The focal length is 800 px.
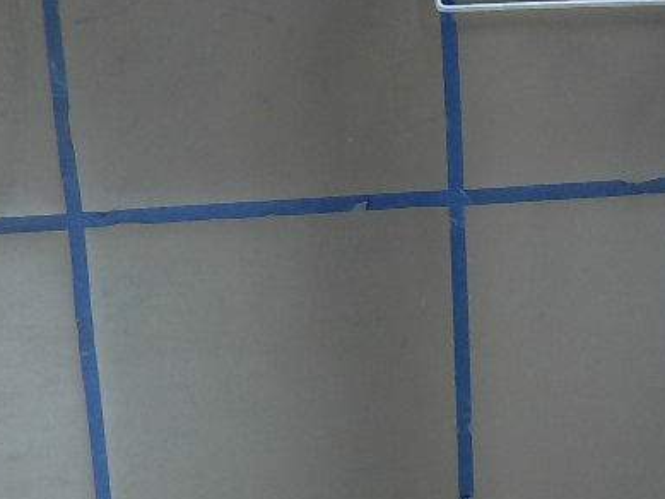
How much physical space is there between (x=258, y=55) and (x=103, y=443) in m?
0.268

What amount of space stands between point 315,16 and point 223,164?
10.6cm

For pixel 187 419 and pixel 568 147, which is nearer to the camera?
pixel 568 147

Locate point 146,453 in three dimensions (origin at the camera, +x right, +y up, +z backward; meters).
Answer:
(-0.121, -0.133, -0.521)

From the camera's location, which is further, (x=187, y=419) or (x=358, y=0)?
(x=187, y=419)

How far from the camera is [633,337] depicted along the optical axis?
19.64 inches

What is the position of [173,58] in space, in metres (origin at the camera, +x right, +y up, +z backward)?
(-0.096, 0.116, -0.489)

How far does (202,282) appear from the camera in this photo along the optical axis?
1.659 ft

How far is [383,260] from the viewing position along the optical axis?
0.499 m

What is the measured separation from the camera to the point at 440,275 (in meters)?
0.499

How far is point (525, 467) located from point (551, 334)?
9.0 cm

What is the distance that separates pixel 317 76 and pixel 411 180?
0.086m

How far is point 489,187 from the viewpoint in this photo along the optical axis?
49.1cm

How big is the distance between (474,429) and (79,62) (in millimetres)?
337

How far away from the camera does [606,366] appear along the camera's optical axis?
0.502 meters

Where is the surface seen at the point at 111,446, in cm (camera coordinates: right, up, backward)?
(-14.3, -12.9, -52.1)

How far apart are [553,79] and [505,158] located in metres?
0.055

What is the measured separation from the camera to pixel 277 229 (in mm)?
500

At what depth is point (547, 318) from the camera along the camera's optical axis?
0.500 meters

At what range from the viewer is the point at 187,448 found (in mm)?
520
